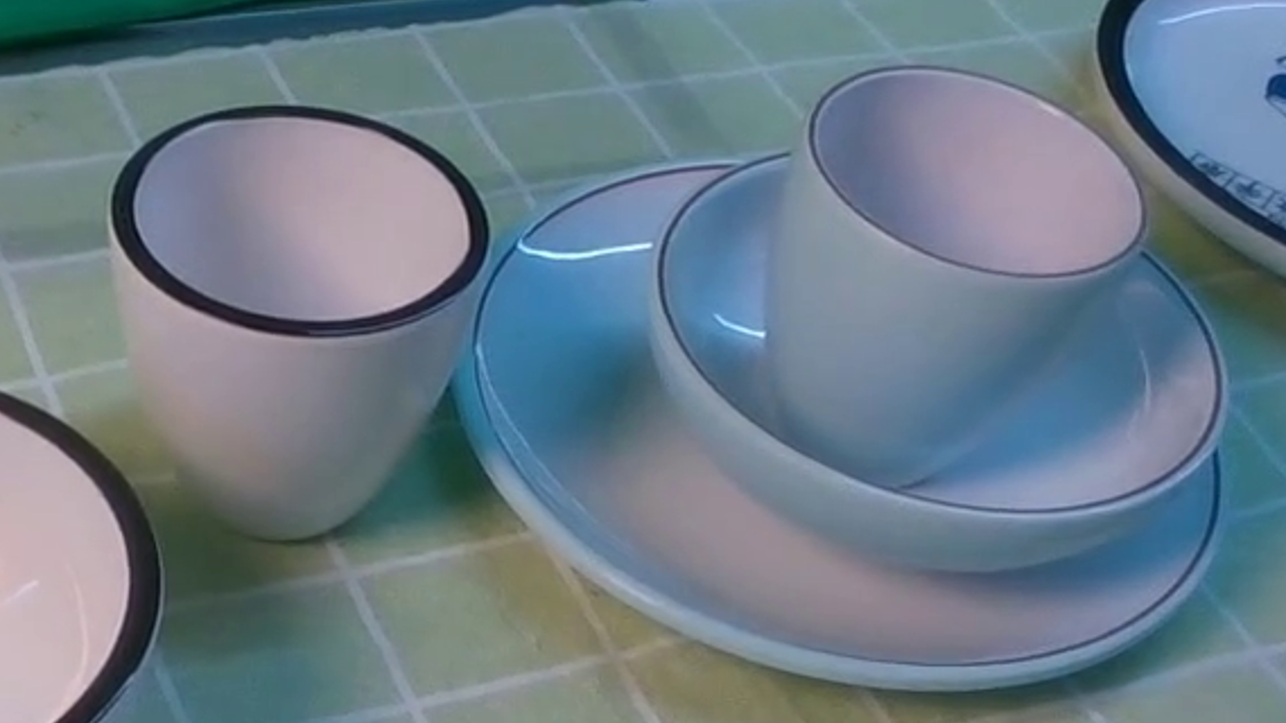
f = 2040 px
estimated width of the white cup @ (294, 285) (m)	0.068
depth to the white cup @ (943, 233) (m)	0.447
